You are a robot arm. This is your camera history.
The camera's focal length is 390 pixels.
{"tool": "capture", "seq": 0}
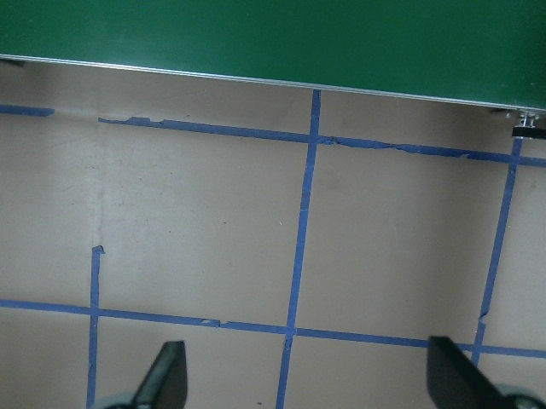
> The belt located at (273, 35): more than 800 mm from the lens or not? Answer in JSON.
{"result": false}
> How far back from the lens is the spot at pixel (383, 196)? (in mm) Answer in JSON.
{"result_mm": 473}
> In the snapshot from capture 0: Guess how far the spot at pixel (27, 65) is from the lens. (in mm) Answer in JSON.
{"result_mm": 450}
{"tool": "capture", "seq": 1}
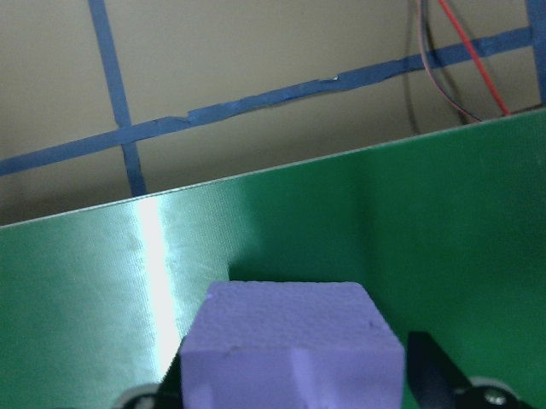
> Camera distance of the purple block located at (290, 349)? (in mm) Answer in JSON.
{"result_mm": 116}
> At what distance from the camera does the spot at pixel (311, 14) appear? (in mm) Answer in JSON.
{"result_mm": 219}
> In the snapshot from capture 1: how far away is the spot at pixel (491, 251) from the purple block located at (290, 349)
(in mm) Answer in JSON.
{"result_mm": 92}
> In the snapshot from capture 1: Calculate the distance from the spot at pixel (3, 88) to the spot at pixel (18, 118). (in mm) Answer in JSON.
{"result_mm": 22}
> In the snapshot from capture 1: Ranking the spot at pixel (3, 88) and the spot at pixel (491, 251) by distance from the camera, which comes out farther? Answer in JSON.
{"result": "spot at pixel (3, 88)"}
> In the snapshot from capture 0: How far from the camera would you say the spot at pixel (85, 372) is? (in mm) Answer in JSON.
{"result_mm": 509}
